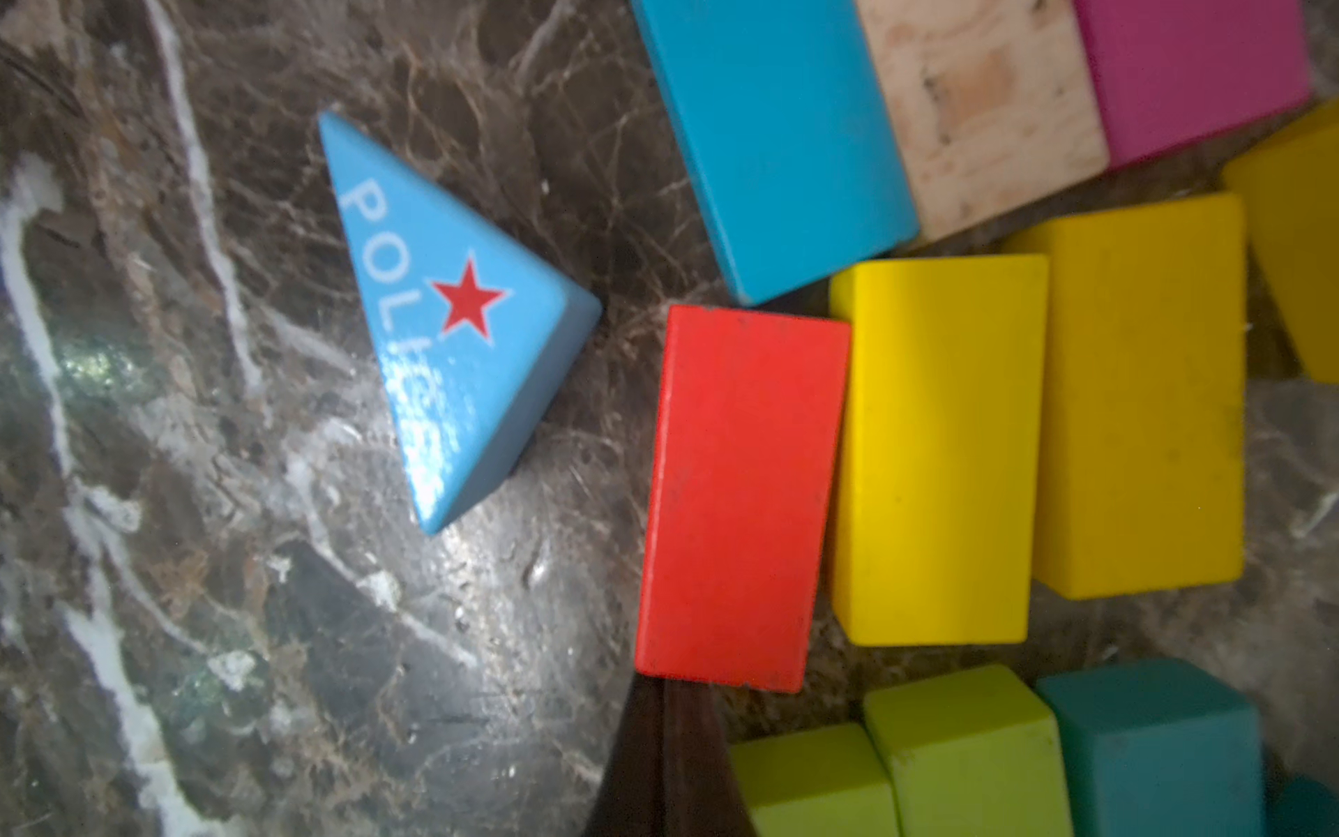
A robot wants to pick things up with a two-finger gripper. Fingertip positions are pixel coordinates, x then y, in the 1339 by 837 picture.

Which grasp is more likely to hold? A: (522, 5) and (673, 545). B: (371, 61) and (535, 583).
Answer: B

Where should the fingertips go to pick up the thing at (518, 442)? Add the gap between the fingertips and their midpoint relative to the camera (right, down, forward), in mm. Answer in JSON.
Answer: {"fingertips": [[441, 54], [523, 582]], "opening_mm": 88, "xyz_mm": [-33, -13, 84]}

